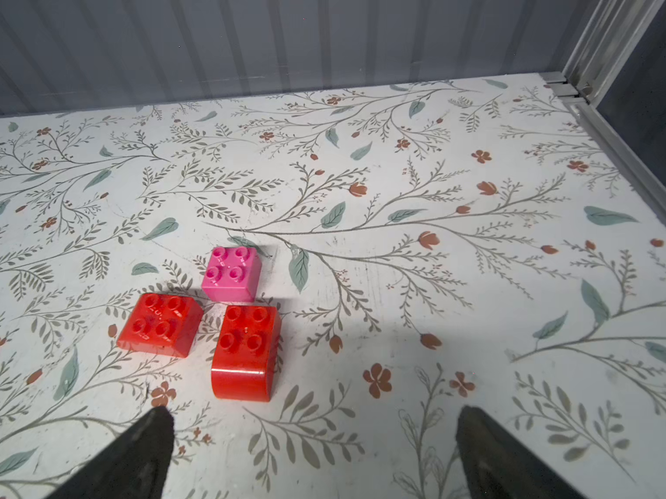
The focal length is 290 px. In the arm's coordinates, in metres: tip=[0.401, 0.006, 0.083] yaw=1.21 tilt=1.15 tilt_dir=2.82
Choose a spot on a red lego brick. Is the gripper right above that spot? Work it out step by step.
Red lego brick: at (161, 328)
Where the gripper would land: (330, 458)
Offset right in the picture ≈ -0.103 m
Offset up in the picture ≈ 0.061 m
Picture right, in the arm's axes = (cos(yaw), sin(yaw)) = (cos(1.21), sin(1.21)) = (0.353, 0.936)
Picture up, in the arm's axes = (-sin(yaw), cos(yaw)) = (-0.936, 0.353)
Move = offset right · picture right + offset up · picture up = -0.103 · (0.353, 0.936) + 0.061 · (-0.936, 0.353) = (-0.093, -0.075) m
Goal = tip + move = (0.401, 0.006) + (-0.093, -0.075) = (0.308, -0.069) m
Length of the move = √((-0.093)² + (-0.075)²) = 0.119 m
Lined up (within 0.02 m)? 0.119 ≥ 0.02, so no
